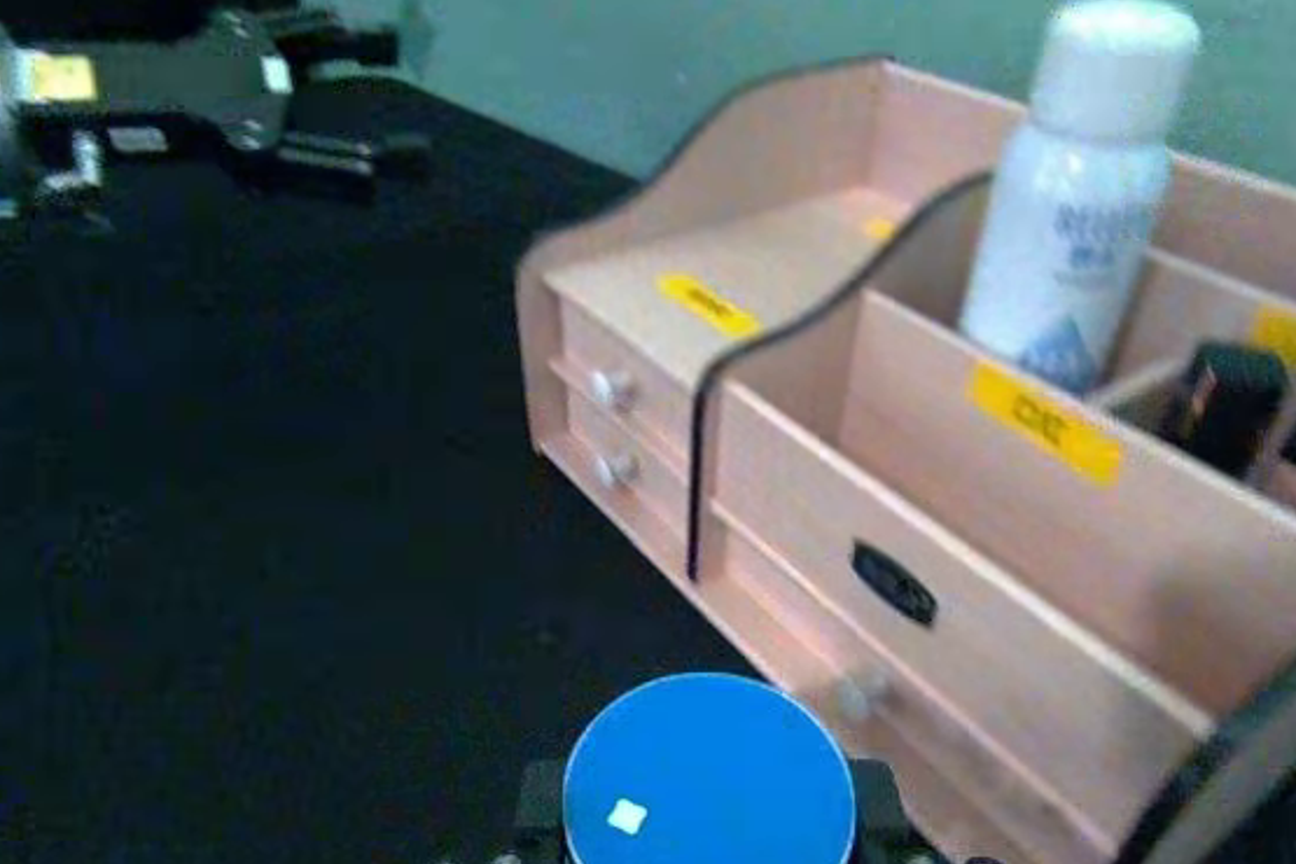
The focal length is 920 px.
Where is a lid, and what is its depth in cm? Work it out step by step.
Pixel: (708, 785)
Endpoints: (566, 809), (853, 809)
Span in pixels = 853 - 566 = 287 px
True span: about 4.5 cm
Depth = focal length * true span / span in pixels = 920 * 4.5 / 287 = 14.4 cm
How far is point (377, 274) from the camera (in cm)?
53.6
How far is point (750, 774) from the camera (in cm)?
14.8
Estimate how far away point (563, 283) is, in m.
0.346
